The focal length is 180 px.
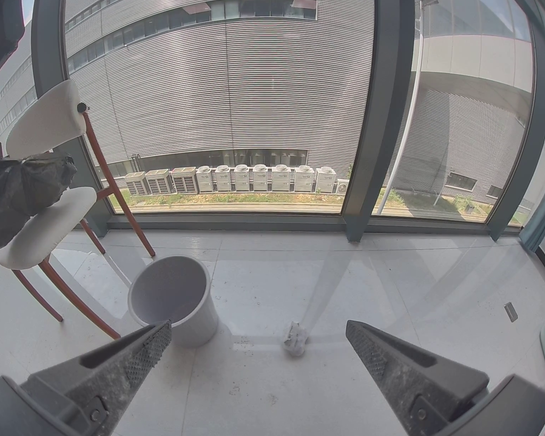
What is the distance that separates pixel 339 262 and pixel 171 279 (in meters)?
0.506

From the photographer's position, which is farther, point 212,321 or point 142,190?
point 142,190

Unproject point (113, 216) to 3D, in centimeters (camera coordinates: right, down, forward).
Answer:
(-75.4, -2.2, 70.0)

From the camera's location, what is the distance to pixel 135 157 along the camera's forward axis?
575mm

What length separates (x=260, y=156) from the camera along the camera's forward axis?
0.606 m

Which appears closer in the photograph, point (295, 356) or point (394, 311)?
point (295, 356)

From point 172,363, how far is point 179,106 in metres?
0.708

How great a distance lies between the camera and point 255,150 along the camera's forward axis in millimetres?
593

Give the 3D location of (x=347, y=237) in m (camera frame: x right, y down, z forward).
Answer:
(0.288, 0.070, 0.681)

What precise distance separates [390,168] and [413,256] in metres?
0.345

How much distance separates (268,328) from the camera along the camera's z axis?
0.407 meters

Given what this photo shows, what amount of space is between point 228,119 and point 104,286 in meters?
0.684

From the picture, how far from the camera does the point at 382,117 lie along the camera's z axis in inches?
17.16

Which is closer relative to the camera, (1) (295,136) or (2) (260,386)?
(2) (260,386)

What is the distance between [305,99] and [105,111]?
682 millimetres

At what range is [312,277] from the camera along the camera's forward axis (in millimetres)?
540

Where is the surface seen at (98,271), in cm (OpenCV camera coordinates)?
(-64.0, 18.6, 49.4)

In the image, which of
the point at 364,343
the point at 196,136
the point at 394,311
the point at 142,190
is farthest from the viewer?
the point at 142,190

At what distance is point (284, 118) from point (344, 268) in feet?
1.661

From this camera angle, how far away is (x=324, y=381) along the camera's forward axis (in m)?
0.305

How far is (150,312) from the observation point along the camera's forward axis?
1.043ft

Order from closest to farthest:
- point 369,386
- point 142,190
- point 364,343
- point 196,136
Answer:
point 364,343 < point 369,386 < point 196,136 < point 142,190

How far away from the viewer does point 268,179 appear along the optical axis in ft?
2.161
